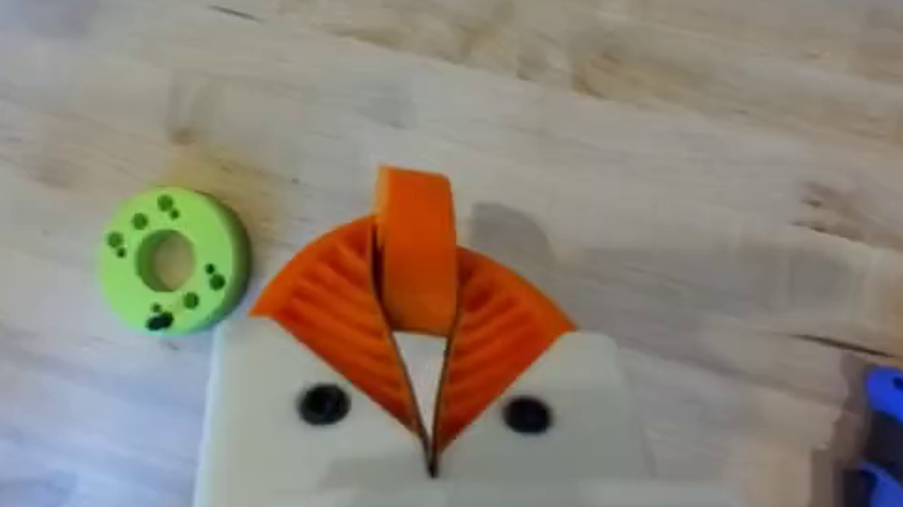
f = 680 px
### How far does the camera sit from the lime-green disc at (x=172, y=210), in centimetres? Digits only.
41.0

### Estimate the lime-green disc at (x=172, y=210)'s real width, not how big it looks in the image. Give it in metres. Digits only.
0.091

